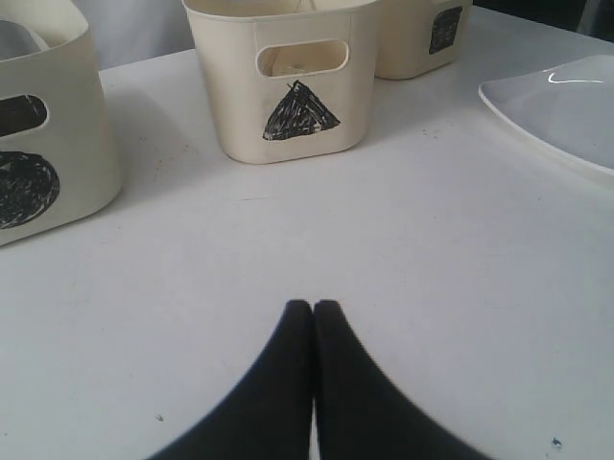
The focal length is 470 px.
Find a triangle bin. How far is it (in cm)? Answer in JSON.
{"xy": [287, 124], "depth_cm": 44.1}
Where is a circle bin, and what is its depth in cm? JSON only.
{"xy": [57, 105], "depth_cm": 33.8}
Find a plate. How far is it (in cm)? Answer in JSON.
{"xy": [567, 109], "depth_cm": 53.6}
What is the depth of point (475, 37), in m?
0.785
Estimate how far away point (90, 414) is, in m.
0.260
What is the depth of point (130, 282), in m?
0.343
